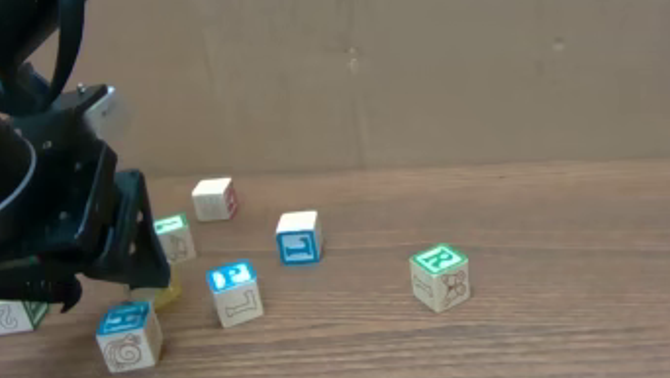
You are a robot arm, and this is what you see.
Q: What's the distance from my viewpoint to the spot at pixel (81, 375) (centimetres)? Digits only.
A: 42.2
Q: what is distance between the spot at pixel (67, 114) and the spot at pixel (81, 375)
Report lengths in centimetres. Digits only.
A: 17.2
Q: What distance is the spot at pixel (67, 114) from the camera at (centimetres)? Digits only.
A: 36.4
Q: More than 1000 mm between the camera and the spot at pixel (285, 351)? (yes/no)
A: No
